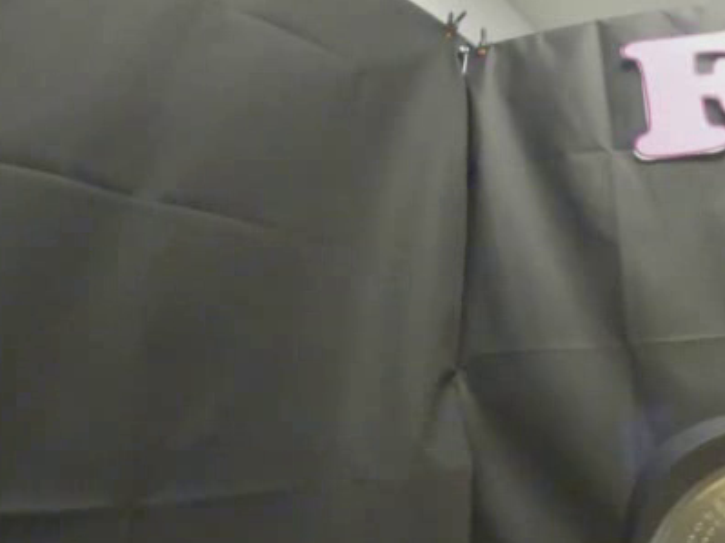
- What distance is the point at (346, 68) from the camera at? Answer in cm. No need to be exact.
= 108
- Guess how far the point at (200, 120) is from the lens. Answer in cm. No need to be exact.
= 82
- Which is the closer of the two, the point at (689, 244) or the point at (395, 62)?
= point at (689, 244)
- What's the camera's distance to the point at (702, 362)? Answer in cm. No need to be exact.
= 80
